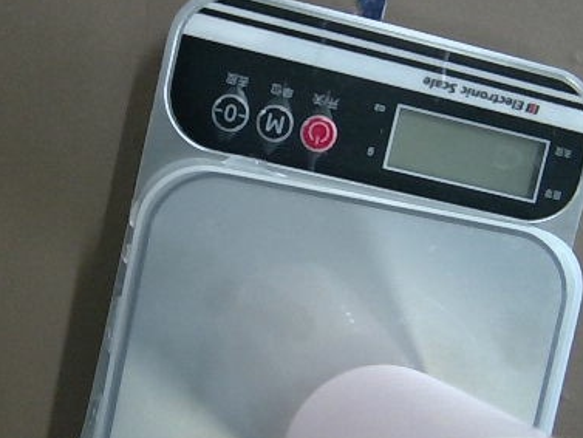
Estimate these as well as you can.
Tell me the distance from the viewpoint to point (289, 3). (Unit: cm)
I'd estimate 22.5 centimeters.
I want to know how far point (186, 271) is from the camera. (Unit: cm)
I'd say 21.4 centimeters.
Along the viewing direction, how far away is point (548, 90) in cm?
About 24.4 centimeters from the camera.
